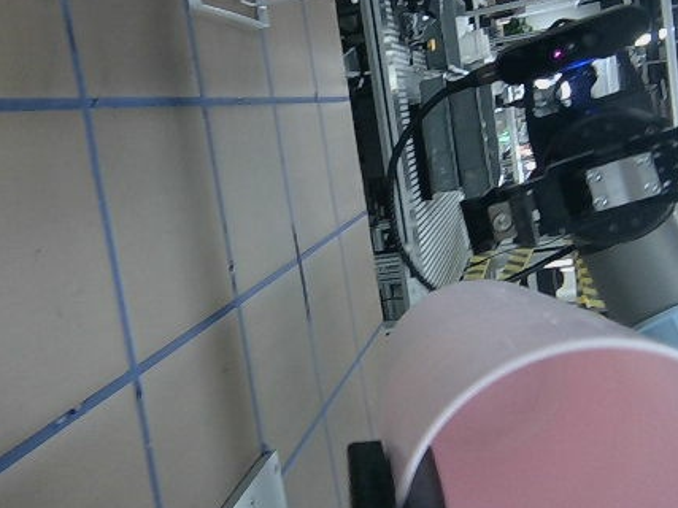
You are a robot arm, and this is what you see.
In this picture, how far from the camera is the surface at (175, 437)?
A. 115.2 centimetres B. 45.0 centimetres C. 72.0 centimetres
C
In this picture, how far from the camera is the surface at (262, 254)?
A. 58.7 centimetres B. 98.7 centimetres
B
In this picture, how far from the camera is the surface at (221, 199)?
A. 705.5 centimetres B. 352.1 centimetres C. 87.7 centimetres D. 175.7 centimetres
C
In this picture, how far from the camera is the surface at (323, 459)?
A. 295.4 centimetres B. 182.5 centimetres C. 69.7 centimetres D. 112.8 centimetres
D
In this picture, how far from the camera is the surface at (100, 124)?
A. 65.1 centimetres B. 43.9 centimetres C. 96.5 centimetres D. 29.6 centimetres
A
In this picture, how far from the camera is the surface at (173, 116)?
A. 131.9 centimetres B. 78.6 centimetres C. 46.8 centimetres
B
